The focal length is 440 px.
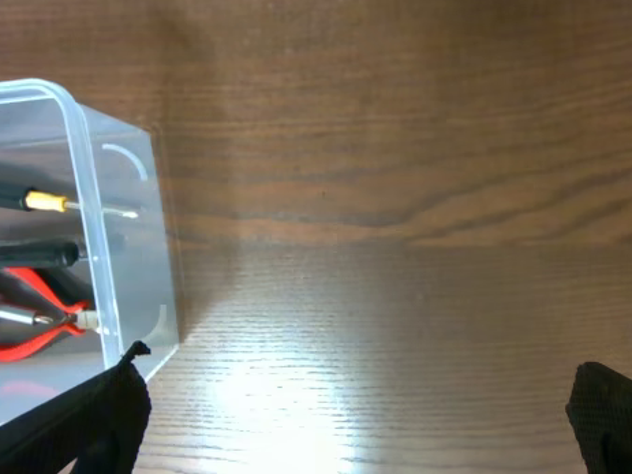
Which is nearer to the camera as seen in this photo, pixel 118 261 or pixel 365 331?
pixel 118 261

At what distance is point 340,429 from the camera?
1.064 ft

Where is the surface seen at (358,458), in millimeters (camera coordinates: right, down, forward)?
(32, 164, 325)

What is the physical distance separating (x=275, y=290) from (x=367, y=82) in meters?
0.158

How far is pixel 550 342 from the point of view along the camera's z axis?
11.67 inches

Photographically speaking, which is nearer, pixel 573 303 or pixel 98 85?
pixel 573 303

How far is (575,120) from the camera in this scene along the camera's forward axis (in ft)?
0.920

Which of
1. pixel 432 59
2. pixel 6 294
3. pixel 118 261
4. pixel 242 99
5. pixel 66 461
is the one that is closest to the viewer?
pixel 66 461

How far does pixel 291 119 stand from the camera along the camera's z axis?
30.8 cm

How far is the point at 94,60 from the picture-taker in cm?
32.4

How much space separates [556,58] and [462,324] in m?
0.191

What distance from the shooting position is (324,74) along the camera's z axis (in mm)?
302

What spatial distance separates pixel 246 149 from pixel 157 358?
15.1 cm

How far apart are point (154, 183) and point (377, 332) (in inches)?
7.35

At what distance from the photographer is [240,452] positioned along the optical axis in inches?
13.28

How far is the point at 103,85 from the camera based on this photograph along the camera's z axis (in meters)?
0.325

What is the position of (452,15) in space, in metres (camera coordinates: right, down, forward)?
(0.091, -0.147, 0.286)

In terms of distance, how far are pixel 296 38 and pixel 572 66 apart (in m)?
0.185

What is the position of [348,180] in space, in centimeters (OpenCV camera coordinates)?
(2.3, -3.9, 30.6)

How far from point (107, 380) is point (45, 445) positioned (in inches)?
0.63

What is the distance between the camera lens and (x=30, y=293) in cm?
34.3

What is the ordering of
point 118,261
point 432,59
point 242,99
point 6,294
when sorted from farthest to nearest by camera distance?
point 6,294
point 242,99
point 432,59
point 118,261

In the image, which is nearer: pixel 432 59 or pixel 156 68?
pixel 432 59
